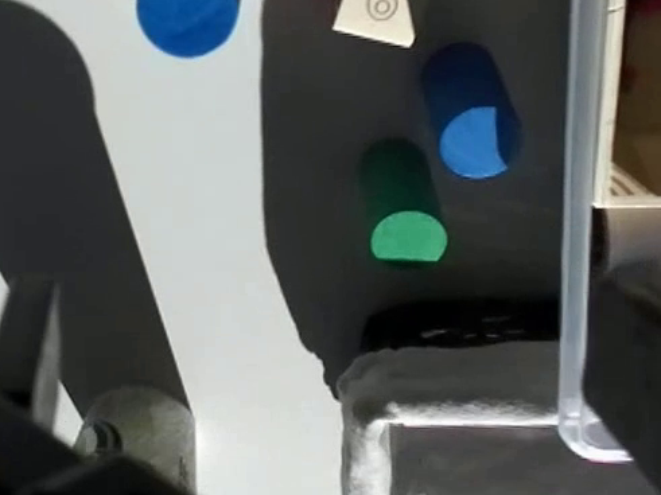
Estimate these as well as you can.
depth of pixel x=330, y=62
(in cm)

41.4cm

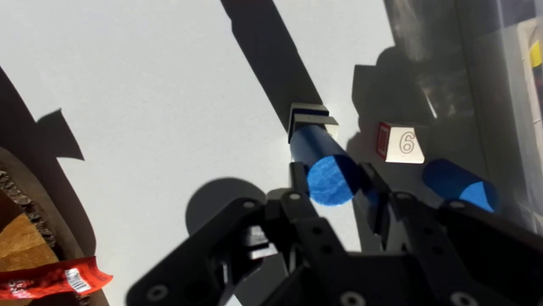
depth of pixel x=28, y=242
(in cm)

29.4cm

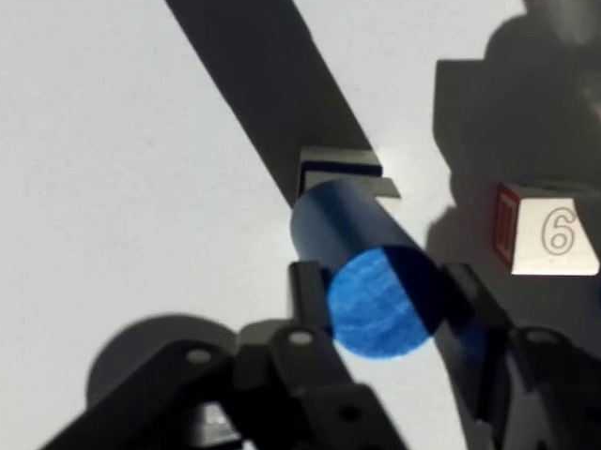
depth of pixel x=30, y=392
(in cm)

30.4cm

